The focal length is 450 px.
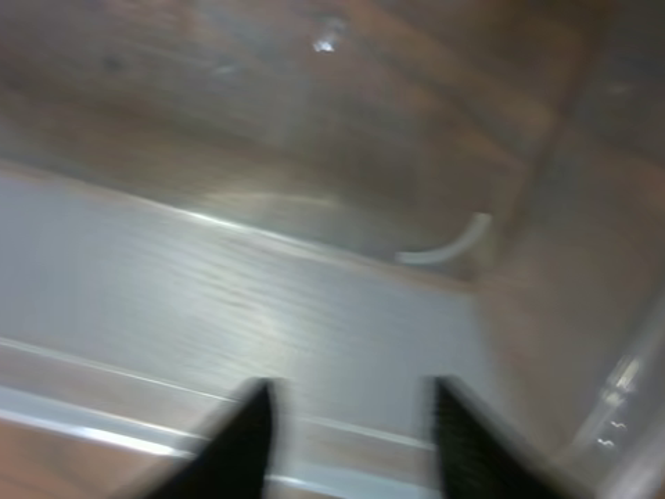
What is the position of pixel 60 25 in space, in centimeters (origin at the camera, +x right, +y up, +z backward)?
(-9.8, 8.1, -16.4)

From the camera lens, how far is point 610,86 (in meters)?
0.156

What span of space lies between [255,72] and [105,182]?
0.077 m

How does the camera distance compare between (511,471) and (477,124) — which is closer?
(511,471)

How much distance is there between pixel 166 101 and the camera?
171mm

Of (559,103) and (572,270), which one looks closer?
(559,103)

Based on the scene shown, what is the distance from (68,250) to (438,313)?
0.163 meters

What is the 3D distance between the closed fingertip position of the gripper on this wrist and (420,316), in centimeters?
10.7

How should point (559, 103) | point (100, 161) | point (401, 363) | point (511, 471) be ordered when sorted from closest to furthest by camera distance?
point (511, 471) < point (559, 103) < point (100, 161) < point (401, 363)

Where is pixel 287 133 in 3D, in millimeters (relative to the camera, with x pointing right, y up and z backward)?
(-17, 44, -172)

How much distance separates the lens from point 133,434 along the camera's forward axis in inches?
9.24

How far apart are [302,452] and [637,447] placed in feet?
0.544

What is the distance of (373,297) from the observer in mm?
194

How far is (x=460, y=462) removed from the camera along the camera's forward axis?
0.251 feet

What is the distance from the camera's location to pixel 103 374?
0.727 ft

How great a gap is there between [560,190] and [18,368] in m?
0.261

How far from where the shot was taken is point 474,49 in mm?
155

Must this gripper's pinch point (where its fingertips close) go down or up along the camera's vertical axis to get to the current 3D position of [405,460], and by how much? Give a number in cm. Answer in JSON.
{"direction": "down", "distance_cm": 7.3}

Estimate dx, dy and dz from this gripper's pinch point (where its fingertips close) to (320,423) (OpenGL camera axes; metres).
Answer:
(-0.008, -0.052, -0.128)

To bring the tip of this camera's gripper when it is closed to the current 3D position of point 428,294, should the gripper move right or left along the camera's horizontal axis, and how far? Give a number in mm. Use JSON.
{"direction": "right", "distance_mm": 39}

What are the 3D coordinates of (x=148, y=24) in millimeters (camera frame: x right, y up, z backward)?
(-65, 81, -161)

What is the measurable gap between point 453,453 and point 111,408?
0.205 meters

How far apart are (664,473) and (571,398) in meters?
0.070

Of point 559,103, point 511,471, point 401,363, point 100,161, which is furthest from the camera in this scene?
point 401,363

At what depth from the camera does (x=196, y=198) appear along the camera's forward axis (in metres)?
0.184

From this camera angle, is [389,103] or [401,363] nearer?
[389,103]

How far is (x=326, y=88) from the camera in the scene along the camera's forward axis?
0.539ft
